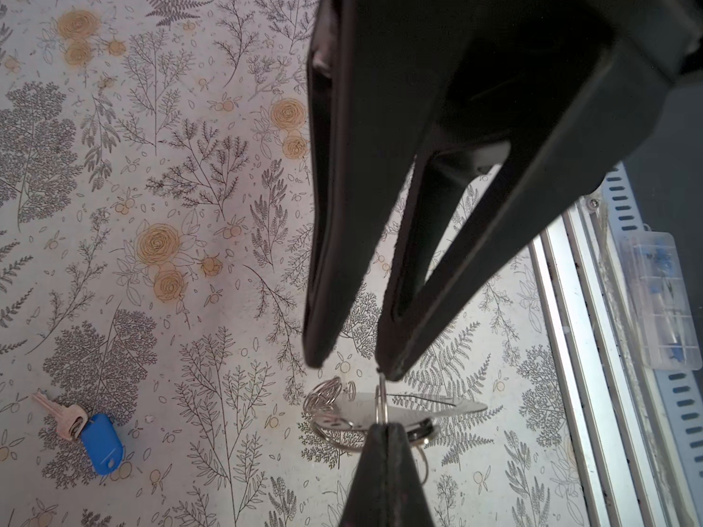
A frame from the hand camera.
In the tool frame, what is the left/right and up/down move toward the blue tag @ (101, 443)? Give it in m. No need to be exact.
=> 0.22 m to the left, 0.15 m down
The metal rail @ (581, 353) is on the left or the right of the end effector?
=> right
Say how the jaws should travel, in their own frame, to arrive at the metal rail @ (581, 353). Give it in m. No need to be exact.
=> 0.19 m to the right, 0.13 m down, 0.17 m forward
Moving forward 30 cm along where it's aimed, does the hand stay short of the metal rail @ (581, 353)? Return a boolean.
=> false
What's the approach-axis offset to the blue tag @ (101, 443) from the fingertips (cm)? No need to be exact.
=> about 10 cm
